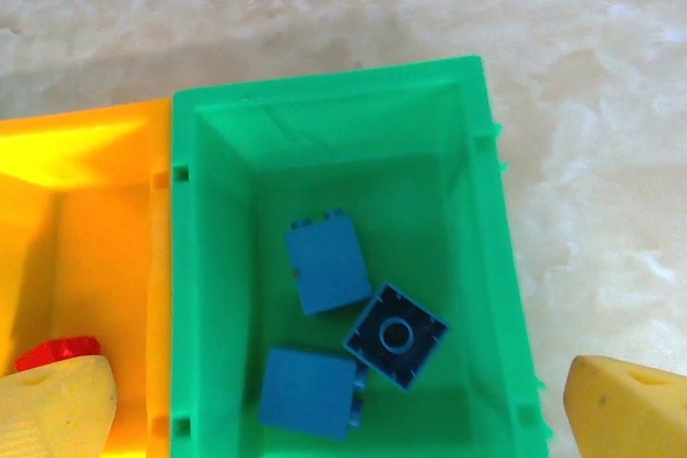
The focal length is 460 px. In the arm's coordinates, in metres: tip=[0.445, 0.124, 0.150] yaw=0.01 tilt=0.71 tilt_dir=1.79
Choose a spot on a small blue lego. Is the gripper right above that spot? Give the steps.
Small blue lego: at (396, 335)
Spot straight below the gripper: (380, 349)
Gap right in the picture ≈ 0.007 m
Gap up in the picture ≈ 0.005 m
Picture right, in the arm's axes = (cos(yaw), sin(yaw)) = (cos(0.01), sin(0.01)) = (1.000, 0.010)
Picture up, in the arm's axes = (-sin(yaw), cos(yaw)) = (-0.010, 1.000)
Move = gap right * picture right + gap up * picture up = 0.007 * (1.000, 0.010) + 0.005 * (-0.010, 1.000) = (0.007, 0.005) m
Target = tip + move = (0.445, 0.124) + (0.007, 0.005) = (0.452, 0.129) m
Distance to move = sqrt(0.007^2 + 0.005^2) = 0.009 m
Lined up (within 0.02 m)? 0.009 < 0.02, so yes
